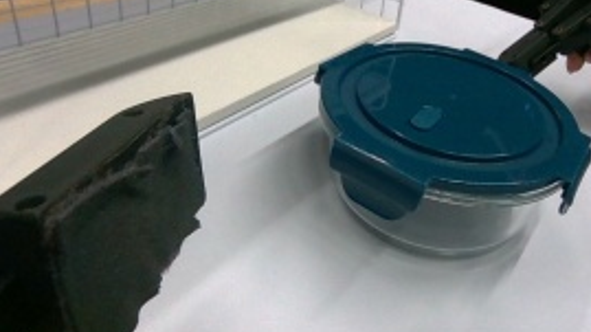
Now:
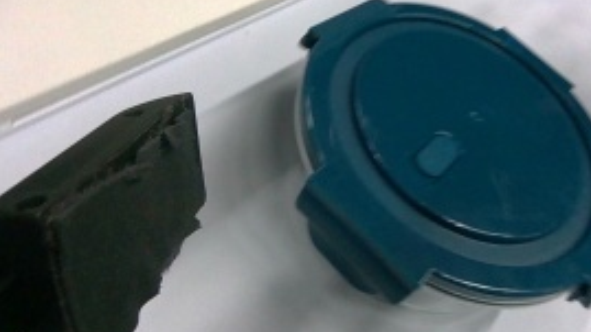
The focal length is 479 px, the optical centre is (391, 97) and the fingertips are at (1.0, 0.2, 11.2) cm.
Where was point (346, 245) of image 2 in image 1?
[366, 177]
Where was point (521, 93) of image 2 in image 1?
[488, 80]
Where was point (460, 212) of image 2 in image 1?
[450, 146]
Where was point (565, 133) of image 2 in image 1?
[527, 98]
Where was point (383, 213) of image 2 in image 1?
[389, 152]
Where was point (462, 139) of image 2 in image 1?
[443, 108]
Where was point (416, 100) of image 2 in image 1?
[402, 92]
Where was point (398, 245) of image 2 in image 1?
[405, 165]
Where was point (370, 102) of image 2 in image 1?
[370, 96]
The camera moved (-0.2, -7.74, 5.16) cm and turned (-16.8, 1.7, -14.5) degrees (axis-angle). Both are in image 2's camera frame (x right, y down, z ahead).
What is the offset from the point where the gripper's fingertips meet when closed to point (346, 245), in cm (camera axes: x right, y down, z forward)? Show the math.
Match in image 1: (366, 177)
Lens distortion: small
Corrected for the turn = (366, 177) rotated by (16.8, -1.7, 14.5) degrees = (350, 26)
Disparity in y = 26 - 245 = -219 px
Pixels from centre = 26 - 97 = -71 px
Depth = (focal length * move down - pixels from centre * move ahead) / disparity = (479 * (-7.74) - (-71) * 5.16) / (-219) = (-3707.46 - (-366.36)) / (-219) = -3341.1 / (-219) = 15.3 cm
Right of the camera = (x - centre x) * depth / focal length = (346 - 391) * 15.3 / 479 = -1.4 cm
Down from the camera = (y - centre y) * depth / focal length = (245 - 97) * 15.3 / 479 = 4.7 cm
From the fingertips = (right, down, depth) - fingertips = (-1.4, 4.7, 15.3) - (1.0, 0.2, 11.2) = (-2.4, 4.5, 4.1) cm
If I closed now, would that point be between the fingertips? no
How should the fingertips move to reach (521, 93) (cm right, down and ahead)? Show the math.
Match in image 1: (488, 80)
Lens distortion: small
Corrected for the turn = (488, 80) rotated by (16.8, -1.7, 14.5) degrees = (497, -39)
Disparity in y = -39 - 93 = -132 px
Pixels from centre = -39 - 97 = -136 px
Depth = (focal length * move down - pixels from centre * move ahead) / disparity = (479 * (-7.74) - (-136) * 5.16) / (-132) = (-3707.46 - (-701.76)) / (-132) = -3005.7 / (-132) = 22.8 cm
Right of the camera = (x - centre x) * depth / focal length = (521 - 391) * 22.8 / 479 = 6.2 cm
Down from the camera = (y - centre y) * depth / focal length = (93 - 97) * 22.8 / 479 = -0.2 cm
From the fingertips = (right, down, depth) - fingertips = (6.2, -0.2, 22.8) - (1.0, 0.2, 11.2) = (5.2, -0.4, 11.6) cm
If I closed now, would that point be between the fingertips? no
